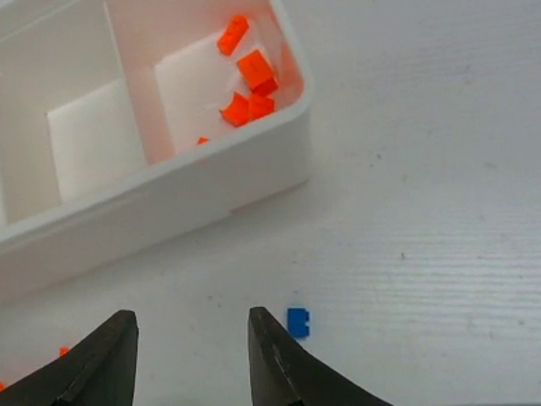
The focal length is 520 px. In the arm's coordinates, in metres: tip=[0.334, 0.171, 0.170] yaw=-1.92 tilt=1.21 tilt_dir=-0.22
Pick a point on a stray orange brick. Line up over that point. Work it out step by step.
Stray orange brick: at (232, 36)
Going straight down, the gripper lands at: (293, 366)
Offset right in the picture ≈ -0.021 m
Offset up in the picture ≈ 0.205 m
Picture right, in the arm's axes = (cos(yaw), sin(yaw)) = (cos(-1.92), sin(-1.92)) = (-0.342, -0.940)
Picture up, in the arm's axes = (-sin(yaw), cos(yaw)) = (0.940, -0.342)
Move = offset right × picture right + offset up × picture up = -0.021 × (-0.342, -0.940) + 0.205 × (0.940, -0.342) = (0.200, -0.050) m
Target = tip + move = (0.334, 0.171) + (0.200, -0.050) = (0.534, 0.121) m
Distance to move = √(0.200² + (-0.050)²) = 0.206 m
Lined up before the move (within 0.02 m)? 0.206 ≥ 0.02, so no
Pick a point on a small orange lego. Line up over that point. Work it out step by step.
Small orange lego: at (236, 113)
Going straight down, the gripper lands at: (293, 366)
Offset right in the picture ≈ -0.023 m
Offset up in the picture ≈ 0.152 m
Picture right, in the arm's axes = (cos(yaw), sin(yaw)) = (cos(-1.92), sin(-1.92)) = (-0.342, -0.940)
Picture up, in the arm's axes = (-sin(yaw), cos(yaw)) = (0.940, -0.342)
Move = offset right × picture right + offset up × picture up = -0.023 × (-0.342, -0.940) + 0.152 × (0.940, -0.342) = (0.151, -0.030) m
Target = tip + move = (0.334, 0.171) + (0.151, -0.030) = (0.485, 0.141) m
Distance to move = √(0.151² + (-0.030)²) = 0.154 m
Lined up before the move (within 0.02 m)? 0.154 ≥ 0.02, so no
